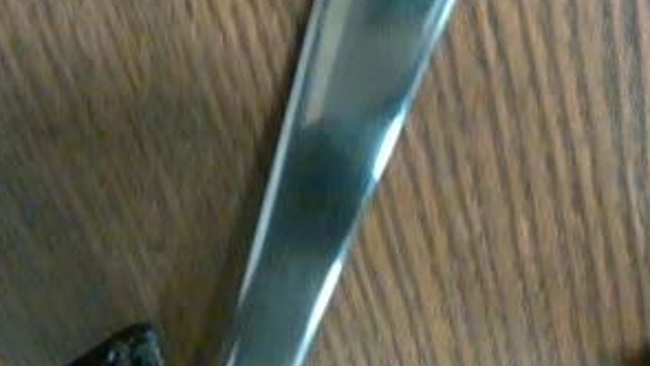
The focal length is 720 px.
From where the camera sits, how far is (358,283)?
0.317 feet

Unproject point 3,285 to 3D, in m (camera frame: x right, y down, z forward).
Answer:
(-0.042, 0.013, 0.103)

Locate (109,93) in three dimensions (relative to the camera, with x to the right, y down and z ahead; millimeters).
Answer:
(-26, -11, 89)

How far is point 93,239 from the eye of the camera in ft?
0.323

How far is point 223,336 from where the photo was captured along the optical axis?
4.03 inches

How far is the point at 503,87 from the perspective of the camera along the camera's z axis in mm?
83

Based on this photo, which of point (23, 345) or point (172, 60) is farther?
point (23, 345)

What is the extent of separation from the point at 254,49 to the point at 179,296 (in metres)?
0.036

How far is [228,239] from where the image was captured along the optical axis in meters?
0.096

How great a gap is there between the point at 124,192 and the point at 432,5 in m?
0.046

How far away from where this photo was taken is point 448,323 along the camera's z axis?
0.098 meters

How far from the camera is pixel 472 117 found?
8.5 cm

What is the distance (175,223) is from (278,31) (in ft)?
0.096

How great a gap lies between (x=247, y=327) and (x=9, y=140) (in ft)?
0.126

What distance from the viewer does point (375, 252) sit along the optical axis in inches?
3.72

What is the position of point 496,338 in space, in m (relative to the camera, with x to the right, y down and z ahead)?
(0.024, 0.021, 0.098)

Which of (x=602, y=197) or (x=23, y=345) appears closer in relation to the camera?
(x=602, y=197)

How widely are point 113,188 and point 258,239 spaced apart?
0.063 feet

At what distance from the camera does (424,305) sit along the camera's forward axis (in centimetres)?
9.7
